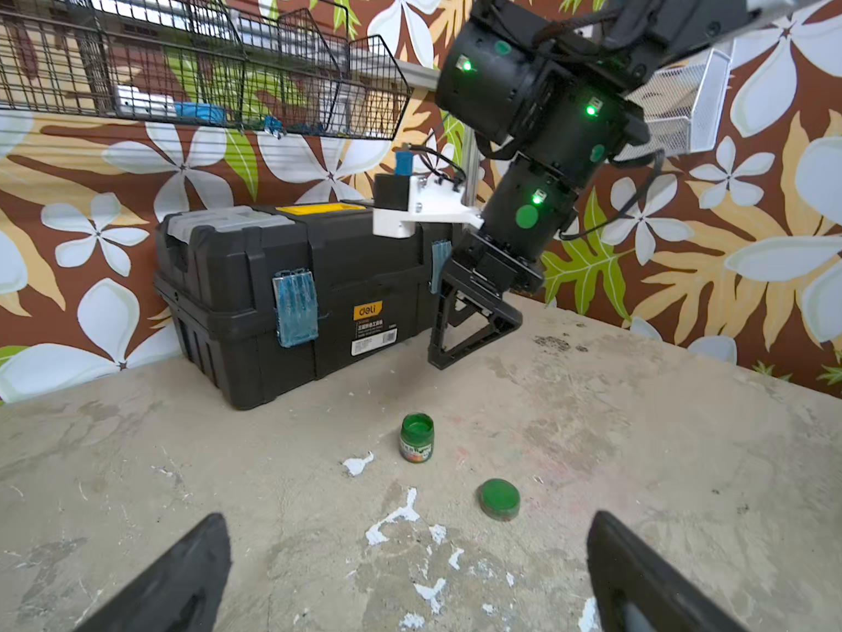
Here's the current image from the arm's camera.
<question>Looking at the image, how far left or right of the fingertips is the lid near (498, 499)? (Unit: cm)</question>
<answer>Something like 7 cm to the right.</answer>
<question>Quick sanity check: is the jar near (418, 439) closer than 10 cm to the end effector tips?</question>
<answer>No.</answer>
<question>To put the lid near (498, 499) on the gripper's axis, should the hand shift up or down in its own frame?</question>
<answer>The gripper should go down.</answer>
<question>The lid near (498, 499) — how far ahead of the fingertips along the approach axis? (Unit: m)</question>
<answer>0.15 m or so.</answer>
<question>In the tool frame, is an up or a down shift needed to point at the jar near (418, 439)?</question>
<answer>It's down in the gripper's frame.</answer>
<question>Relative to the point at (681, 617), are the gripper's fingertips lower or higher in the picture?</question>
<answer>In the picture, the gripper's fingertips appear higher than the point at (681, 617).</answer>
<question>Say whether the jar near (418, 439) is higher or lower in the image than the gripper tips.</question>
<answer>The jar near (418, 439) is higher in the image.</answer>
